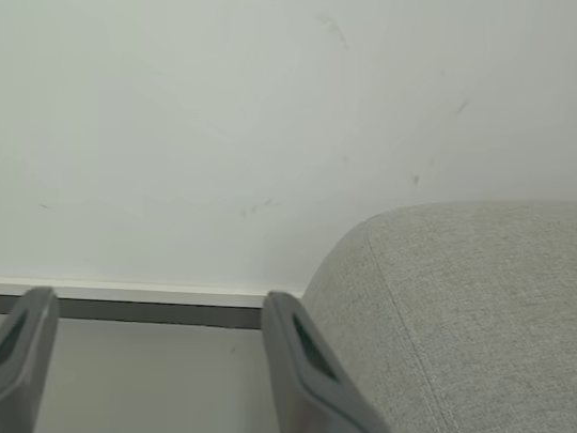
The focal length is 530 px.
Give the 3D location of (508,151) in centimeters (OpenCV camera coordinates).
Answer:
(25.5, -7.5, 70.2)

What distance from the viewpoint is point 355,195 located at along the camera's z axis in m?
0.711

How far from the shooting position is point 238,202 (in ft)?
2.290

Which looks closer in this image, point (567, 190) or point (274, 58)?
point (274, 58)

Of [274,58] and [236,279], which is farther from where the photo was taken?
[236,279]

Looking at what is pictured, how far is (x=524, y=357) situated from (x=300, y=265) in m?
0.472

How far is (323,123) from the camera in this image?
65.9 centimetres

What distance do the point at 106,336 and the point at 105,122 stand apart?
32.5cm

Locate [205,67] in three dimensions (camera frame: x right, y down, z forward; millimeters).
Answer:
(-96, -170, 611)

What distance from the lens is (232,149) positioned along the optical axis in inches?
26.05

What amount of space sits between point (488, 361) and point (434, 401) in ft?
0.117

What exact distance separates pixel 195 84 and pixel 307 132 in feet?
0.479

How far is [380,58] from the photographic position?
63.1 centimetres

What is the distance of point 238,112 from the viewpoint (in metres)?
0.642

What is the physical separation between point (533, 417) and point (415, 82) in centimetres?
45.7

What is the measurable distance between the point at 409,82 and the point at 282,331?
1.946ft

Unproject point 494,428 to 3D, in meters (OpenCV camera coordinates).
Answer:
(0.096, 0.101, 0.263)

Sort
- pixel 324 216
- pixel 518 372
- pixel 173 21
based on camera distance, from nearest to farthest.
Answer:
pixel 518 372
pixel 173 21
pixel 324 216

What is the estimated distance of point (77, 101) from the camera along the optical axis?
0.609 metres

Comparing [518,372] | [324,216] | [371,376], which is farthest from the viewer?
[324,216]

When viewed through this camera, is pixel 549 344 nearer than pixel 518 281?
Yes

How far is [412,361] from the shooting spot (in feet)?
1.036

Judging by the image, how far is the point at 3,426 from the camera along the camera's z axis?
7.0 centimetres
